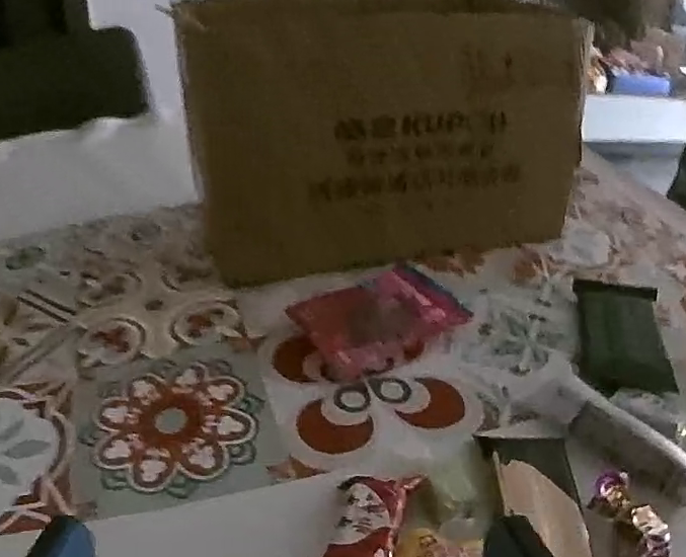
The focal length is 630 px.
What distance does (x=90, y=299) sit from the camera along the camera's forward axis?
349 millimetres

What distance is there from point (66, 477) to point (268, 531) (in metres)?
0.091

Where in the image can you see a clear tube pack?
[629, 432]

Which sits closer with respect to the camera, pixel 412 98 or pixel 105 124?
pixel 412 98

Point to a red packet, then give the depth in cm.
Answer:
(360, 534), 19.1 cm

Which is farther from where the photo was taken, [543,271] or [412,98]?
[543,271]

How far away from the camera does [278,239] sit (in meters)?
0.343

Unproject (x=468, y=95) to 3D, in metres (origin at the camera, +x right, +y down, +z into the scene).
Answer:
(0.070, -0.101, 0.329)

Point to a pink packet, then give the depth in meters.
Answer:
[377, 320], 0.300 meters

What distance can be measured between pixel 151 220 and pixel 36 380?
0.597ft

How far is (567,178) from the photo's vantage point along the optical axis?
0.379 metres

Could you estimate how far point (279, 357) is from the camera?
0.300 m

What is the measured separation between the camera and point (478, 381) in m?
0.284

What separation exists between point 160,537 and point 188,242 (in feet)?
0.772

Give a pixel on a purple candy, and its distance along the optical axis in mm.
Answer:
(634, 529), 191 mm

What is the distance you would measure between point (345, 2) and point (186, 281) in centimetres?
22.8

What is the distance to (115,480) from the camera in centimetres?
23.1

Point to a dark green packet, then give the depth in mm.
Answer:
(621, 331), 300 mm

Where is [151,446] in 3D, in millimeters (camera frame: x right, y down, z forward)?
(-81, 70, 248)

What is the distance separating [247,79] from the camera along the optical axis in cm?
29.0

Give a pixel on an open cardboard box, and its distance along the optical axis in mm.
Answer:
[382, 128], 325 mm

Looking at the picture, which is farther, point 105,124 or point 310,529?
point 105,124

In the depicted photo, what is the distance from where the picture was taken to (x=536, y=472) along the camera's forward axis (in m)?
0.220
